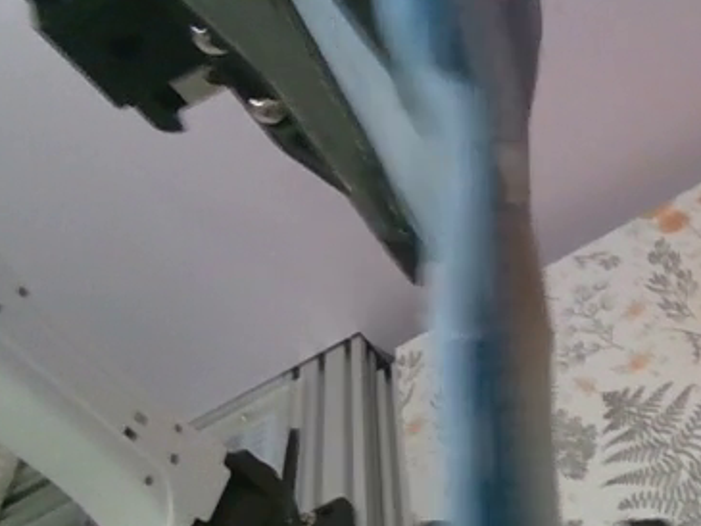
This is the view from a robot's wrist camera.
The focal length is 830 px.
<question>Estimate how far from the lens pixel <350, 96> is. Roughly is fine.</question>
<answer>130 millimeters</answer>
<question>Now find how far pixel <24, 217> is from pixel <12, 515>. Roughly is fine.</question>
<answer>362 millimeters</answer>
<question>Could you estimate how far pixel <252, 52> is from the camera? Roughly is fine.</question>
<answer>133 millimeters</answer>
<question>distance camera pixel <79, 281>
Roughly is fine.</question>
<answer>799 millimeters</answer>
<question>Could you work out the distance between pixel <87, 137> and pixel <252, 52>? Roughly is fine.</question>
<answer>630 millimeters</answer>
